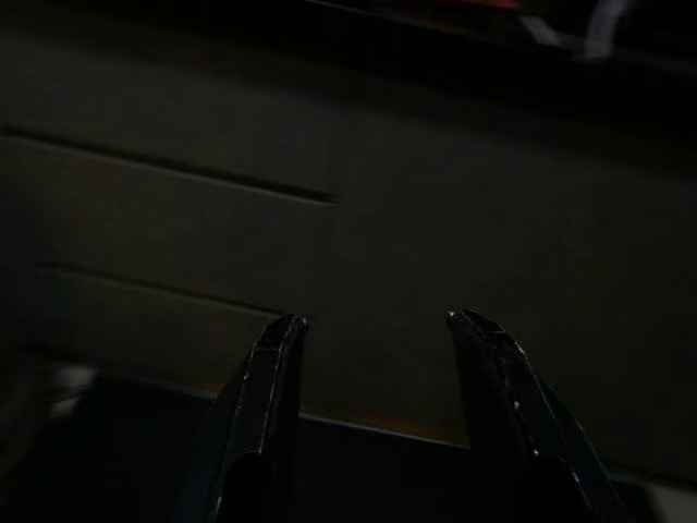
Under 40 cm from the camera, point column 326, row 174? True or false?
false
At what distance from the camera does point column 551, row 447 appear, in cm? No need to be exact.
6 cm
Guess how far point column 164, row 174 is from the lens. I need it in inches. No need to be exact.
25 in
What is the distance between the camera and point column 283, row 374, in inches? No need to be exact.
3 in
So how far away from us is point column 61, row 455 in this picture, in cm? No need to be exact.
87 cm
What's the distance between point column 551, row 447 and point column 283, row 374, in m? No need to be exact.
0.05 m
